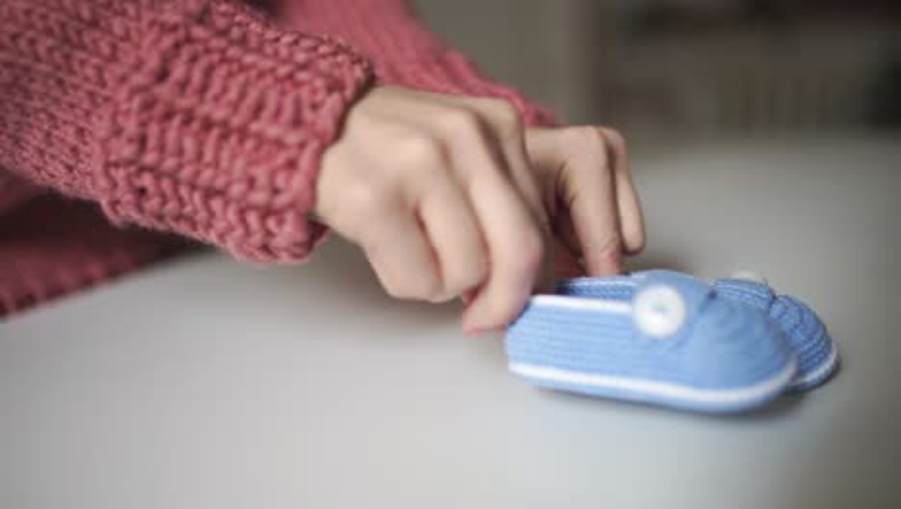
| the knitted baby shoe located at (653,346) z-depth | 0.404 m. |
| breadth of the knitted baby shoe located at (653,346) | 0.042 m. |
